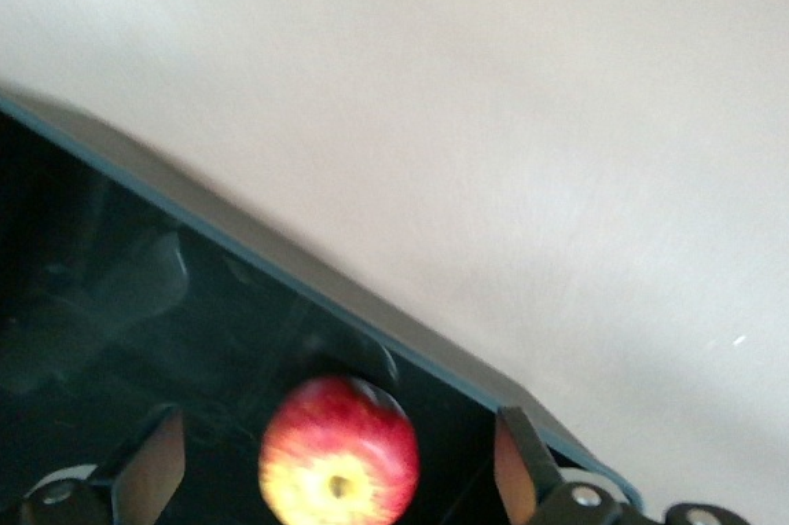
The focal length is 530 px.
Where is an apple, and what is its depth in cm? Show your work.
Pixel: (340, 461)
Opposite edges: (275, 414), (401, 515)
Size in pixels = √((401 − 275)² + (515 − 414)²) = 161 px
Actual size ≈ 7.5 cm
Distance = focal length × actual size / size in pixels = 530 × 7.5 / 161 = 24.7 cm
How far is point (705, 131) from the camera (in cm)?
28.2
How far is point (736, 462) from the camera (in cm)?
31.4
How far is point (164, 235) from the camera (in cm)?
27.7
